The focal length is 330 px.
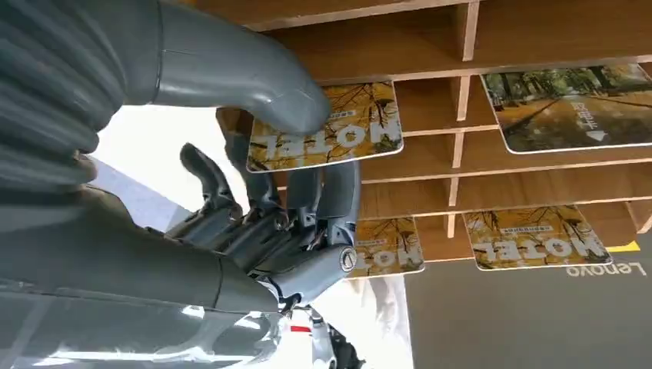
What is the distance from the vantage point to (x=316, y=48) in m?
0.13

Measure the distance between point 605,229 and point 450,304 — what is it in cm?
13.8

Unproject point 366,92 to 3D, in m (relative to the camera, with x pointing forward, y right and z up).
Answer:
(0.119, 0.014, 0.034)

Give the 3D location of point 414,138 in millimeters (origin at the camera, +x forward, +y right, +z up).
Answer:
(159, 42, 23)

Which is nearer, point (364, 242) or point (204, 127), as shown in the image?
point (364, 242)

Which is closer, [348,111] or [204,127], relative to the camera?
[348,111]

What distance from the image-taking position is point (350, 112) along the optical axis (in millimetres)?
115

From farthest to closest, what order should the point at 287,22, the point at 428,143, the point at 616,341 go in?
the point at 616,341
the point at 428,143
the point at 287,22

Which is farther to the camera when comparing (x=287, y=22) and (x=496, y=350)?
(x=496, y=350)

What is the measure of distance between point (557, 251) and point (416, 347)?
162mm

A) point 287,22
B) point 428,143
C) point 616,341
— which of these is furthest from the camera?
point 616,341

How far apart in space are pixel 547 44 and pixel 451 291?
222 mm

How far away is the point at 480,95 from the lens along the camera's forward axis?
137 mm

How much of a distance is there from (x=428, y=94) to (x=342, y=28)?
0.05m

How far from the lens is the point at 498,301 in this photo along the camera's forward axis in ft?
0.90

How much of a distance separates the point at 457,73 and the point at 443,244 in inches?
3.85

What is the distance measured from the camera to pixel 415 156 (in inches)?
6.06

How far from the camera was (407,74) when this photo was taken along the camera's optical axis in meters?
0.12

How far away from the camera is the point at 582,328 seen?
250mm

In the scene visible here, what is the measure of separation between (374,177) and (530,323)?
20.8 centimetres

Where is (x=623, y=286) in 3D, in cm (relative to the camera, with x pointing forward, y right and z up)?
(26.2, 23.6, -7.9)

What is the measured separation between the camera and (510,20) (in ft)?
0.41

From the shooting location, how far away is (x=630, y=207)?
175 mm
